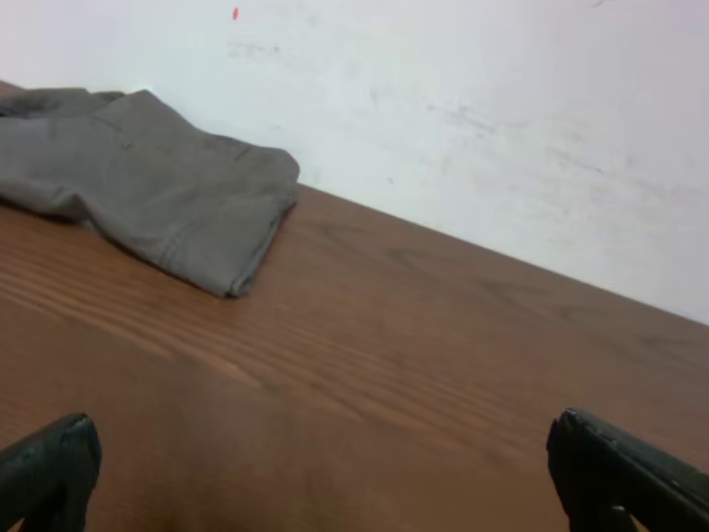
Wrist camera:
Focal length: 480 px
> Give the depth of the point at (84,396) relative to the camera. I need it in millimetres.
264 mm, roughly.
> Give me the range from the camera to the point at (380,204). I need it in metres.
Around 0.616 m.
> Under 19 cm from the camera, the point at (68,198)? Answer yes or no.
No
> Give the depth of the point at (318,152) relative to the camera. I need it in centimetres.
The depth is 58.9 cm.
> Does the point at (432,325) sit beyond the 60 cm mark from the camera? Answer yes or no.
No
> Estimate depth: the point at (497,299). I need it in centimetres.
It's 53.1 cm away.
